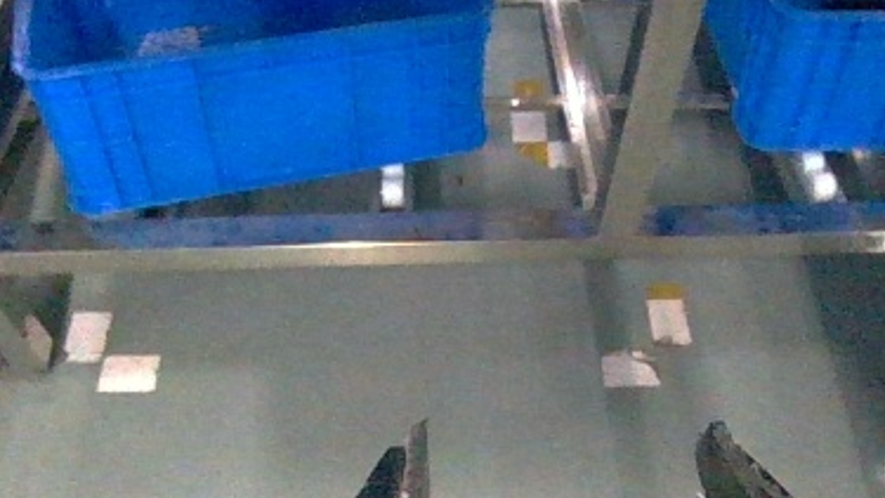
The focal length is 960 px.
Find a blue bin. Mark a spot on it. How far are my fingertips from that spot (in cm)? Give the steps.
Where the fingertips would meet: pixel (554, 485), depth ≈ 10.0 cm
Blue bin: pixel (199, 86), depth ≈ 85.4 cm
Forward = object depth - fingertip depth = 85.4 - 10.0 = 75.4 cm
Right of the fingertips ≈ -25.1 cm
Down from the fingertips ≈ -18.7 cm
Total distance = √(forward² + right² + down²) = √(75.4² + (-25.1)² + (-18.7)²) = 81.6 cm
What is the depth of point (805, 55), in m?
0.91
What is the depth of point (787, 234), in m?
0.94
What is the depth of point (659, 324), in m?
1.19
